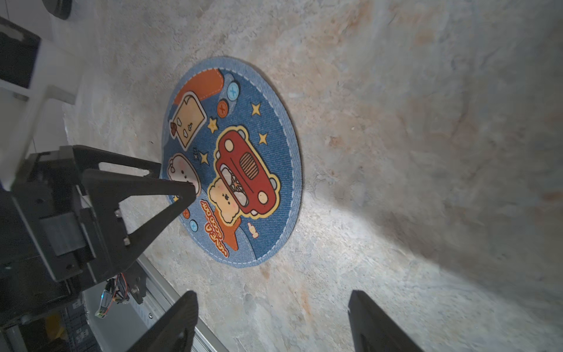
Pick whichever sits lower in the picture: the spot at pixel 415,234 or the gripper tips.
The gripper tips.
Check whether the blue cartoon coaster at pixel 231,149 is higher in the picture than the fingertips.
Yes.
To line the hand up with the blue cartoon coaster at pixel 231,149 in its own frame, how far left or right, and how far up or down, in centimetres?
Left: 4.0 centimetres / up: 3.4 centimetres.
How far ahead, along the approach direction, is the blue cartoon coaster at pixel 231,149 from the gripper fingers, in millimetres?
109 millimetres.
